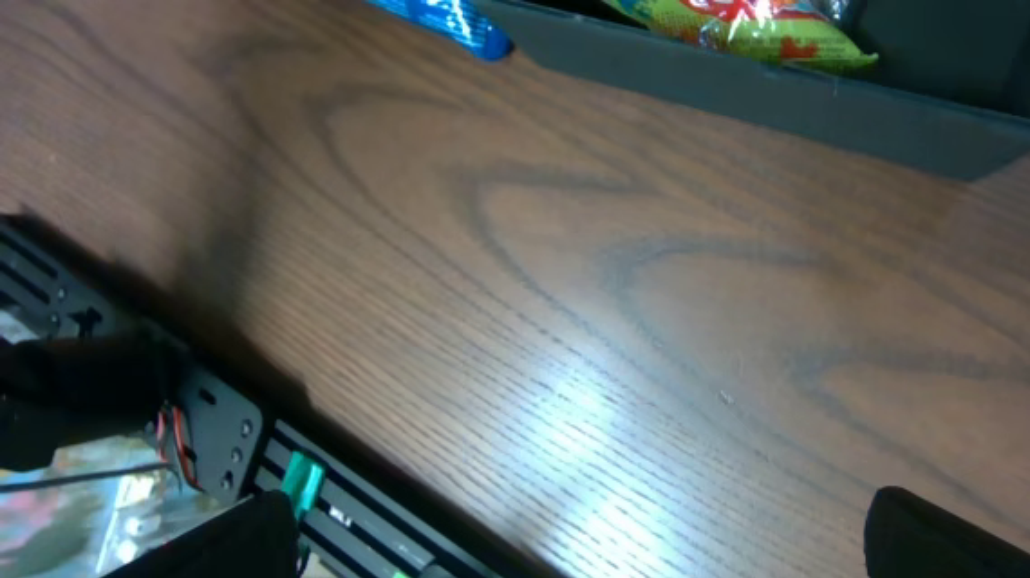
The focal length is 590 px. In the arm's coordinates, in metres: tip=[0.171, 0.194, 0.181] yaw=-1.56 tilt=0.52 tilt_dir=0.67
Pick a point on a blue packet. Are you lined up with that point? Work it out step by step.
Blue packet: at (472, 33)
Spot straight below the gripper: (711, 387)
Error right in the image ≈ -0.113 m
Error up in the image ≈ 0.172 m
Image right, in the arm's axes = (cos(yaw), sin(yaw)) = (cos(-1.56), sin(-1.56)) = (0.011, -1.000)
Image up, in the arm's axes = (-sin(yaw), cos(yaw)) = (1.000, 0.011)
Move = error right * image right + error up * image up = -0.113 * (0.011, -1.000) + 0.172 * (1.000, 0.011) = (0.171, 0.115) m
Target = tip + move = (0.171, 0.194) + (0.171, 0.115) = (0.342, 0.309) m
Distance to move = sqrt(0.171^2 + 0.115^2) = 0.206 m
Lined up (within 0.02 m)? 0.206 >= 0.02, so no
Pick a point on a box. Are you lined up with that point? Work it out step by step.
Box: at (949, 111)
Spot straight below the gripper: (711, 387)
Error right in the image ≈ 0.078 m
Error up in the image ≈ 0.096 m
Image right, in the arm's axes = (cos(yaw), sin(yaw)) = (cos(-1.56), sin(-1.56)) = (0.011, -1.000)
Image up, in the arm's axes = (-sin(yaw), cos(yaw)) = (1.000, 0.011)
Move = error right * image right + error up * image up = 0.078 * (0.011, -1.000) + 0.096 * (1.000, 0.011) = (0.097, -0.077) m
Target = tip + move = (0.171, 0.194) + (0.097, -0.077) = (0.268, 0.117) m
Distance to move = sqrt(0.097^2 + (-0.077)^2) = 0.124 m
Lined up (within 0.02 m)? 0.124 >= 0.02, so no
